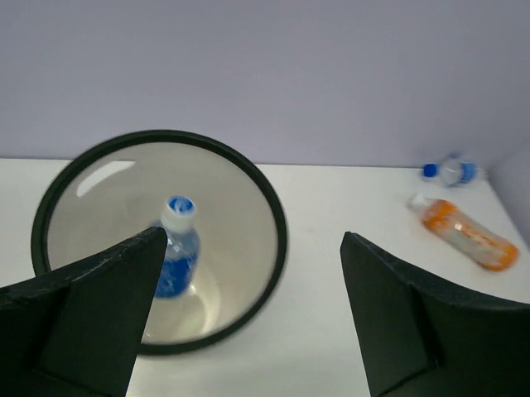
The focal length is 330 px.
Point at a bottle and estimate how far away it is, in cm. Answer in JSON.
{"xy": [493, 252], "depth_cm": 61.4}
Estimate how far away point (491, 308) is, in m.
0.060
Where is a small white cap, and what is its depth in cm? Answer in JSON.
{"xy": [418, 203], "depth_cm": 68.3}
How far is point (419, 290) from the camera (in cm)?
7.8
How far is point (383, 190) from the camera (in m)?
0.691
